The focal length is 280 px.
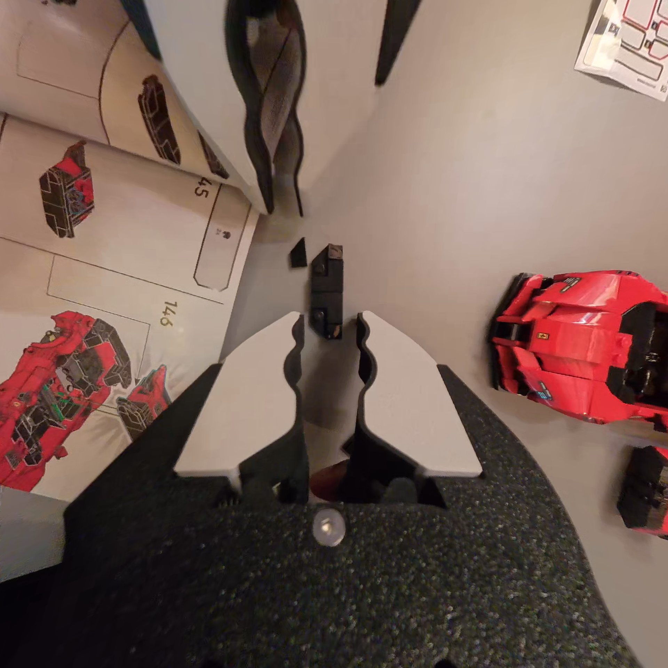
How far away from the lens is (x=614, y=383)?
0.13 metres

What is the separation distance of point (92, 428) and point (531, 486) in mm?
185

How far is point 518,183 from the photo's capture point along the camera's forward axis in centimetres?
14.6

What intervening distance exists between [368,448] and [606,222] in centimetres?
18.1

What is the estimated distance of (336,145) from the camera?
96mm

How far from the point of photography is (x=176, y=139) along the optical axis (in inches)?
4.57

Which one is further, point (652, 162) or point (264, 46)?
point (652, 162)

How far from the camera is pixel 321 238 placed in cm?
14.3

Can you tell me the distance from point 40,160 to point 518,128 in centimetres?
23.3

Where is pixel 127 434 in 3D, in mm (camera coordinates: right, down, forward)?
(-106, 52, 143)

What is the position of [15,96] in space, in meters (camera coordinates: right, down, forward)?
(-0.128, -0.095, 0.112)

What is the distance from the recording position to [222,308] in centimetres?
14.1

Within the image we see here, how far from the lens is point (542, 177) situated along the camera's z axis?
0.481ft

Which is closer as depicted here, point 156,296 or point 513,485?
point 513,485

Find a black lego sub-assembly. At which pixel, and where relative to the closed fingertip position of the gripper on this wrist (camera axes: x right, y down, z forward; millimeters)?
[327,289], offset (-2, -13, -5)

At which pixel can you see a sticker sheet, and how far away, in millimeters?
[625, 43], 143 millimeters

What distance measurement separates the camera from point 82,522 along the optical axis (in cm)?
14.5

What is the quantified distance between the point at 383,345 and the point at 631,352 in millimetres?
124

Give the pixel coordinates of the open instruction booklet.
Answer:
(108, 271)

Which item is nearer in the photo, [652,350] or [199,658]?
[199,658]

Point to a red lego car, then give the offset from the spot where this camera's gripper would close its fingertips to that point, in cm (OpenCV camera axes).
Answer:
(578,347), offset (11.2, 1.5, -1.7)
